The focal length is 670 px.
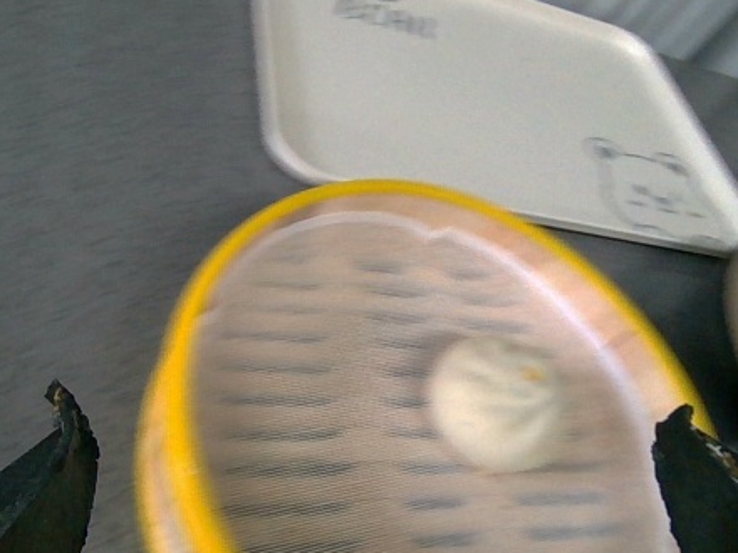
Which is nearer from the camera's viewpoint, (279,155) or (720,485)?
(720,485)

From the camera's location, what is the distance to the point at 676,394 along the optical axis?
11.66 inches

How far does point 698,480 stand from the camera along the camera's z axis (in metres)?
0.092

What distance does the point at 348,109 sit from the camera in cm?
44.2

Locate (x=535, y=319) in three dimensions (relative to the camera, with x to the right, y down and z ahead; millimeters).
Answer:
(81, 21, 334)

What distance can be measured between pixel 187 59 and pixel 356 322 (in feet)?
0.726

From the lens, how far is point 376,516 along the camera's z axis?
24.3 cm

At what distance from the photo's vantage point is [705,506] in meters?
0.090

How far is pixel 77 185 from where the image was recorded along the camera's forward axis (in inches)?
12.47

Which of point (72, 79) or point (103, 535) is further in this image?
point (72, 79)

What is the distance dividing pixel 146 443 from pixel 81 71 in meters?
0.236

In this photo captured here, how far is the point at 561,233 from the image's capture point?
44.4 centimetres

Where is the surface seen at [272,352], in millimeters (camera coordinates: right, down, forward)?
(-39, 31, 267)

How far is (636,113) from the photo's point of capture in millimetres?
615

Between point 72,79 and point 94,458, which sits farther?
point 72,79

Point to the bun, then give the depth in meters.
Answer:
(495, 403), 0.261 meters

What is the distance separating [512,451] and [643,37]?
565 mm
